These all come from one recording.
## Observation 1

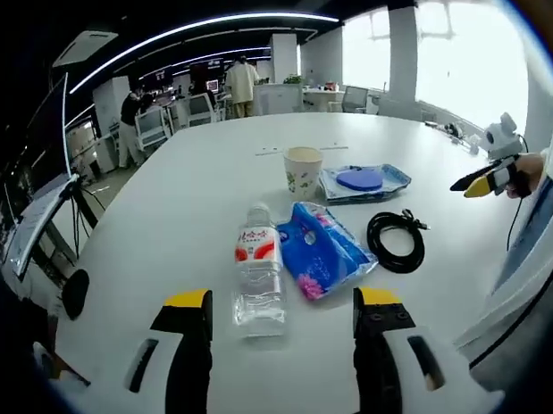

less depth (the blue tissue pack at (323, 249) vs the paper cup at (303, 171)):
The blue tissue pack
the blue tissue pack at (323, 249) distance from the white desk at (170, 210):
30.9 centimetres
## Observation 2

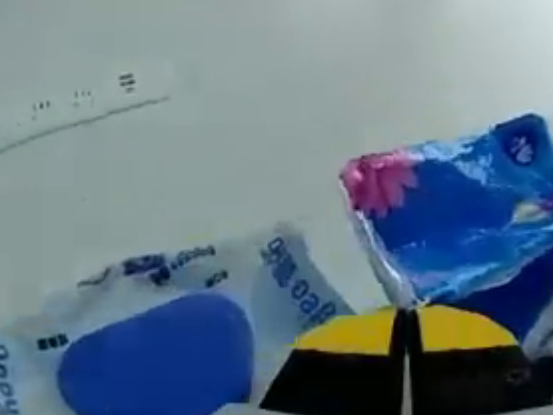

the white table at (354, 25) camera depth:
41.1 centimetres
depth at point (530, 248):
13.9 centimetres
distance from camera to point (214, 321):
21.2 centimetres
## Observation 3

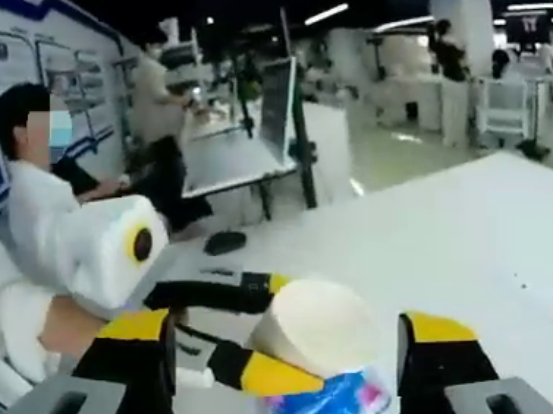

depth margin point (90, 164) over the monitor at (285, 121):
253.6 centimetres
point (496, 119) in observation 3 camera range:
238.2 centimetres
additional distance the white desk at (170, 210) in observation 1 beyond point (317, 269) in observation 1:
13.3 centimetres
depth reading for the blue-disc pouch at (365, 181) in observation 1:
35.9 centimetres
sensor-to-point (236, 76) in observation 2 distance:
35.1 centimetres
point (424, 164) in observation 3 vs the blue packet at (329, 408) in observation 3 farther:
Point (424, 164) in observation 3
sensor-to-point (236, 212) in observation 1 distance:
32.9 centimetres
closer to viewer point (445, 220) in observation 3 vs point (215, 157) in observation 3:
Point (445, 220) in observation 3
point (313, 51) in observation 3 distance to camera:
497.2 centimetres
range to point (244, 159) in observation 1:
50.9 centimetres
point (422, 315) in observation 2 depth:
10.1 centimetres
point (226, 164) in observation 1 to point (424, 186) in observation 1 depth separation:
12.9 centimetres
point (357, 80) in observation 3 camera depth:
495.6 centimetres
